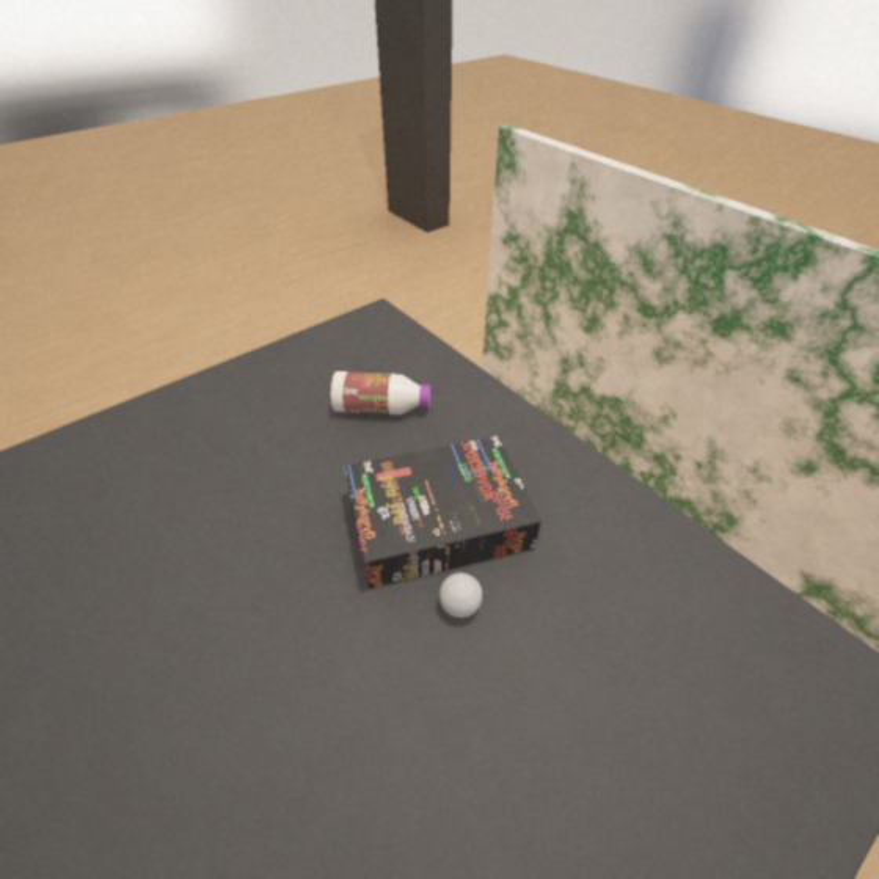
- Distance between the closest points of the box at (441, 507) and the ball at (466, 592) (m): 0.022 meters
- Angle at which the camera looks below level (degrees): 45°
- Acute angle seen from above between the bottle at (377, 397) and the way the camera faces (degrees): 86°
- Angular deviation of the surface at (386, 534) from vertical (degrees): 90°
